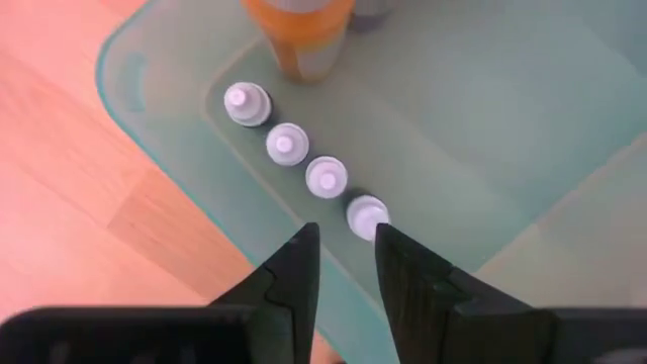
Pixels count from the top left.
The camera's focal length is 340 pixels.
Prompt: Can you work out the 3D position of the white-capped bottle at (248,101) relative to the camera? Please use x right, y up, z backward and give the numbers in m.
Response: (-0.032, 0.034, -0.139)

